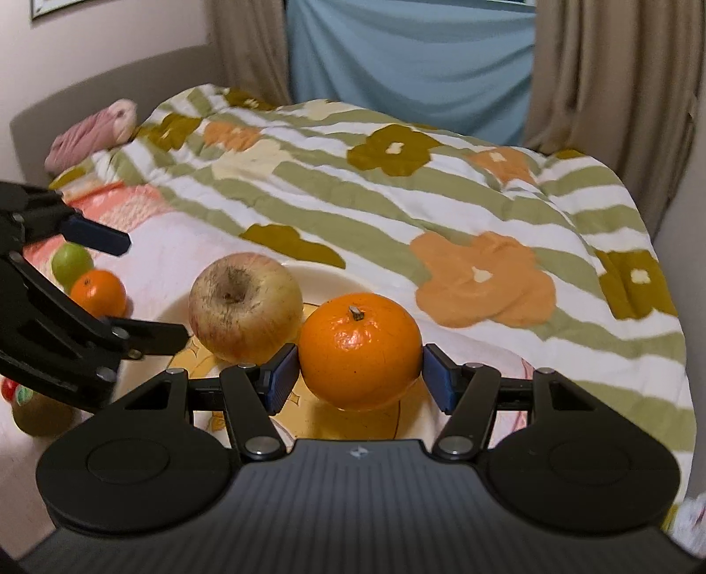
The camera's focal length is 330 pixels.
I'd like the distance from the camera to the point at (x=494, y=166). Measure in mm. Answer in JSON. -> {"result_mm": 841}
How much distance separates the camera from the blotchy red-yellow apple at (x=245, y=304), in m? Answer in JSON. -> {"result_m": 0.177}
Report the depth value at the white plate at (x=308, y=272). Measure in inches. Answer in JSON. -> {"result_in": 9.6}
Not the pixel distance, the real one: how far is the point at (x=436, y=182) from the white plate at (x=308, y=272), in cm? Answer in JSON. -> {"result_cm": 54.6}
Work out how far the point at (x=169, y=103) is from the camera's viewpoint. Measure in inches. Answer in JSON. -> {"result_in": 43.5}
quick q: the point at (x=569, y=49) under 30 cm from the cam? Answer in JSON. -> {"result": false}
